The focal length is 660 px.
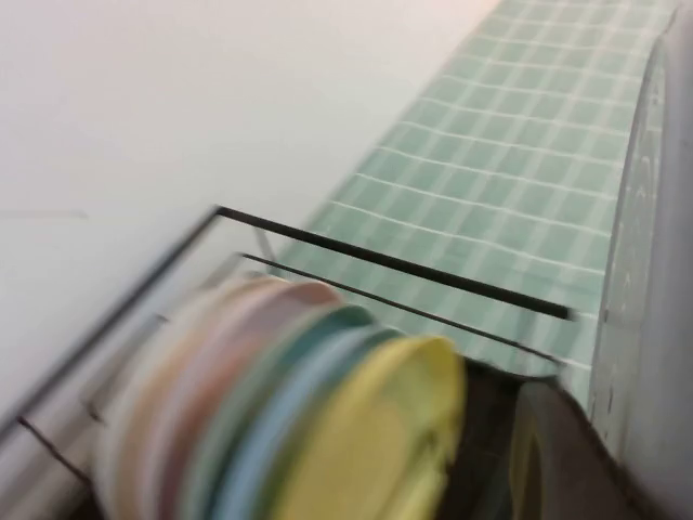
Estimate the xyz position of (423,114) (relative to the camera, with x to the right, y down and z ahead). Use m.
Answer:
(0.093, -0.190, 0.823)

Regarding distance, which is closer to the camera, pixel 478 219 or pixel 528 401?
pixel 528 401

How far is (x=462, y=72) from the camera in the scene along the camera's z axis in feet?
2.880

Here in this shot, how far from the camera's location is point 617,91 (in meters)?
0.795

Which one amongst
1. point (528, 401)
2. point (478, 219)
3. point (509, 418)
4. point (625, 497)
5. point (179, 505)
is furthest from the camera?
point (478, 219)

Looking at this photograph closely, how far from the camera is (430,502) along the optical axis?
427 millimetres

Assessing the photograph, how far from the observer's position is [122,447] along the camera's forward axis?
35.2 centimetres

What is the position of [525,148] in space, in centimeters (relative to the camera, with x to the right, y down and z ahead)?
(19.8, -13.2, 74.3)

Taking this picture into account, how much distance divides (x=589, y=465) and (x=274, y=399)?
0.853 feet

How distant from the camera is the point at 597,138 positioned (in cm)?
73.8

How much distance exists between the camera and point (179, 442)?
0.337m

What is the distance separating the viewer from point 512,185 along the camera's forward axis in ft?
2.308

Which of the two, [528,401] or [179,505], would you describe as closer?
[528,401]

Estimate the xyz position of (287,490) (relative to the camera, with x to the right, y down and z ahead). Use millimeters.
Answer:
(-30, 109, 322)

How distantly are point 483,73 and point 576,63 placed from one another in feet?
0.384

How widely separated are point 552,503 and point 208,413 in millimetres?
280

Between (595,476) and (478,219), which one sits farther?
(478,219)

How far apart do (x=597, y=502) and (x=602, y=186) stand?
25.81 inches

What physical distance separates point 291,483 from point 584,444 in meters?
0.252

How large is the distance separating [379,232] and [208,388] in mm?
370

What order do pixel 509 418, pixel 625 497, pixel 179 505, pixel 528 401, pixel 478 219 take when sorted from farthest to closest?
pixel 478 219 > pixel 509 418 > pixel 179 505 > pixel 528 401 > pixel 625 497

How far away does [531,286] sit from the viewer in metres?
0.600

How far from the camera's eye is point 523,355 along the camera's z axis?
1.783 feet
